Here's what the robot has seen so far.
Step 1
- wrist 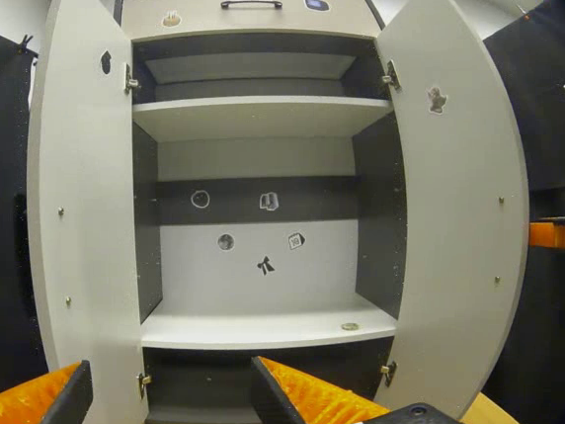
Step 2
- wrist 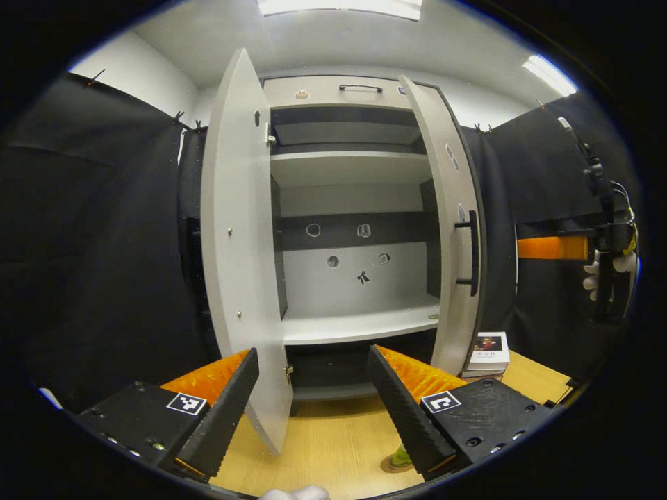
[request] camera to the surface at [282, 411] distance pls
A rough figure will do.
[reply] 12 in.
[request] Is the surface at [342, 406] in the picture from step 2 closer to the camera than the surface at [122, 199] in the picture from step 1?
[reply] No.
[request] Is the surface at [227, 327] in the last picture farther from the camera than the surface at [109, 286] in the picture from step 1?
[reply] No.
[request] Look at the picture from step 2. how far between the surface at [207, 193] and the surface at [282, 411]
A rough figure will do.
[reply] 16 in.
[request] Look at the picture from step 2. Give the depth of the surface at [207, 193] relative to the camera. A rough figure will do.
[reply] 7 in.
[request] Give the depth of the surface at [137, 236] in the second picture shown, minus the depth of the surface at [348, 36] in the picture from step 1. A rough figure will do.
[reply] 3 in.
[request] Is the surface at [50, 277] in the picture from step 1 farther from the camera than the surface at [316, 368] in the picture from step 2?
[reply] No.
